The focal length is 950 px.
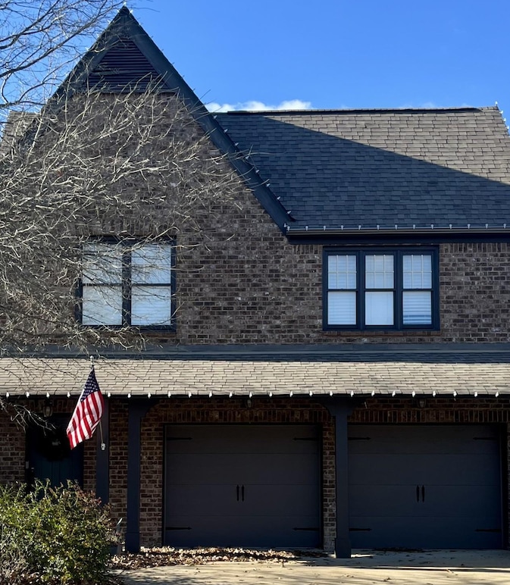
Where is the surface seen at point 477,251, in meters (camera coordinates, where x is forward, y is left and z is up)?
(17.58, -4.07, 0.74)

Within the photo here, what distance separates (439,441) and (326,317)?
306 centimetres

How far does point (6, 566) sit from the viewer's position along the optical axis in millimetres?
11529

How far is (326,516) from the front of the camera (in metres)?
17.2

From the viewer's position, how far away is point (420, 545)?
56.7 feet

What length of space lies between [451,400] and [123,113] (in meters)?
7.91

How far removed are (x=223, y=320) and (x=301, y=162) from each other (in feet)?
12.3

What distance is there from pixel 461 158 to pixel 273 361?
229 inches

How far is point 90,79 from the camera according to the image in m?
17.7

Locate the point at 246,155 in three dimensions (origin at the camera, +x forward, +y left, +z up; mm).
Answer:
(18319, 163, 2641)

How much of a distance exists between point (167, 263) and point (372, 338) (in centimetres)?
398

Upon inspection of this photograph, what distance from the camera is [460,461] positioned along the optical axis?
1752cm

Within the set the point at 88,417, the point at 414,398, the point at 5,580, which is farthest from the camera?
the point at 414,398

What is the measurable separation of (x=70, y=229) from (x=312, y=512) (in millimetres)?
7441

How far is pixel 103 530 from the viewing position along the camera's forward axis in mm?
11910

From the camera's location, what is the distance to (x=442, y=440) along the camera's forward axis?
17.6 metres

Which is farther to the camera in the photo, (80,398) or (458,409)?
(458,409)

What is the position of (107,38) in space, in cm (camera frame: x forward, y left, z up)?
(1328, 207, 358)

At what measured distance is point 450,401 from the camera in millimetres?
17152

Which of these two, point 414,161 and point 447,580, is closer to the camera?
point 447,580

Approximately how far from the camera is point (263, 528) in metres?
17.3

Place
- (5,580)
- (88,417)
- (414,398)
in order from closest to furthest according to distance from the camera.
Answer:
(5,580)
(88,417)
(414,398)

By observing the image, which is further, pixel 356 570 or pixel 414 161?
pixel 414 161
